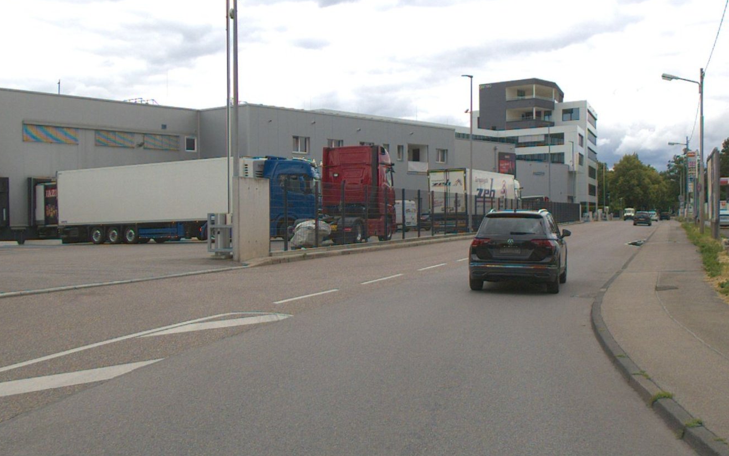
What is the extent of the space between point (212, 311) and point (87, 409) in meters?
6.83

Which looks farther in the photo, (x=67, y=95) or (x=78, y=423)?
(x=67, y=95)

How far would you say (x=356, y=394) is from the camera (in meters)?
7.55

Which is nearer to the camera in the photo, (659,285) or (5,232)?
(659,285)

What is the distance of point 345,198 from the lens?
31.9 m

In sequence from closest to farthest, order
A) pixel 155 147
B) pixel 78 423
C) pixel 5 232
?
pixel 78 423 → pixel 5 232 → pixel 155 147

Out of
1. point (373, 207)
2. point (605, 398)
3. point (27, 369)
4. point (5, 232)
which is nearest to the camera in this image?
point (605, 398)

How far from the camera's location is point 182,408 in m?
6.97

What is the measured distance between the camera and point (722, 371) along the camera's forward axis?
319 inches

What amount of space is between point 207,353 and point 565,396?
3.95 m

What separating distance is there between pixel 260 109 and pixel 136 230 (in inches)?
1003

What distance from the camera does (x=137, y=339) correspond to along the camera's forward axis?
1059cm

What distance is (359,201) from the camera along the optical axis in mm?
37594

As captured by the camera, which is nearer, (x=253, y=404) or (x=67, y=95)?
(x=253, y=404)

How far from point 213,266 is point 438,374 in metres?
14.8

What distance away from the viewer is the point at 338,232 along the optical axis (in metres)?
34.2

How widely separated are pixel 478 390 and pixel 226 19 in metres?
18.6

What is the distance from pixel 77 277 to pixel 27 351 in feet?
29.7

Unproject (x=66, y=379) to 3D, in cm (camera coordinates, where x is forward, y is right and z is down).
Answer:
(812, -270, 131)

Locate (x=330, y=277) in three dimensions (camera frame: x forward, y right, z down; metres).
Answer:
(20.75, -0.78, 1.10)

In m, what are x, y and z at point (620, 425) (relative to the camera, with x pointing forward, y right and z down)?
(6.67, 1.90, 1.40)

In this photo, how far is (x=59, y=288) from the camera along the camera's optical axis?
15.8m

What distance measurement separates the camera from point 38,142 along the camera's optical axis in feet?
207
